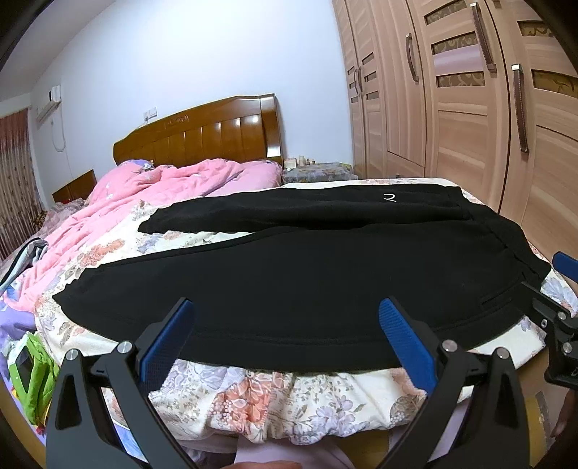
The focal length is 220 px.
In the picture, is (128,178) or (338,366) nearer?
(338,366)

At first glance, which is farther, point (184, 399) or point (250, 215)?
point (250, 215)

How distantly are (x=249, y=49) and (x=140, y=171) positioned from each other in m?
1.39

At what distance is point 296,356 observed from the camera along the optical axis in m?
0.19

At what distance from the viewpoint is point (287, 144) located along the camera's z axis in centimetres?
182.9

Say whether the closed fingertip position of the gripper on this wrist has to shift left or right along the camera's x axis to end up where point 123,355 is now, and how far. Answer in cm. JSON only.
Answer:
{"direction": "left", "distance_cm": 6.0}

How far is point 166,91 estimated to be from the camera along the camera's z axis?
61.27 inches

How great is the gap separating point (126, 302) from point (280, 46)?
2064mm

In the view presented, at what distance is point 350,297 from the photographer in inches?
9.81

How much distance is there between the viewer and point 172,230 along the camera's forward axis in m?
0.50

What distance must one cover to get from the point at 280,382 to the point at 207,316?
0.12 m

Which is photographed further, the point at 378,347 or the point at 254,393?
the point at 378,347

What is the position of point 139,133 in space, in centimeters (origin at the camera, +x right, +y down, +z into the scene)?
(-147.4, -104.3, 168.3)

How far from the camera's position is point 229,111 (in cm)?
160.7

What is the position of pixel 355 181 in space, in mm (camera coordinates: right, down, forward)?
(198, -164, 615)

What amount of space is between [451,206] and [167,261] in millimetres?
570

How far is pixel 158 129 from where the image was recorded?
1.67 m

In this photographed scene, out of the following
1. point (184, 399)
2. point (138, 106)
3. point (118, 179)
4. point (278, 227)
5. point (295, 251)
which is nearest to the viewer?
point (184, 399)

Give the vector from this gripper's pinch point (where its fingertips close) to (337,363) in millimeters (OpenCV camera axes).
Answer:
(47, 83, 51)

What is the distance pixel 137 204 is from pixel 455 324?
40.79 inches

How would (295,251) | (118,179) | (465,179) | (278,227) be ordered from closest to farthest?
(295,251)
(278,227)
(465,179)
(118,179)

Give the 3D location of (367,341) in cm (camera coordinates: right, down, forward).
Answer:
(7.8, 10.2, 19.3)

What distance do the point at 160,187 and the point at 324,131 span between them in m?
1.38

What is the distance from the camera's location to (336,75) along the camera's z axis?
1.49 meters

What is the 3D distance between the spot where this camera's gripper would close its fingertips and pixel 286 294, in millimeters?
141

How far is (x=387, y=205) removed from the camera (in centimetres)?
39.2

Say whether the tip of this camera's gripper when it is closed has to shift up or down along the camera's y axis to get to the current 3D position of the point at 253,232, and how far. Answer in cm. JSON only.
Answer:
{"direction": "up", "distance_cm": 4.5}
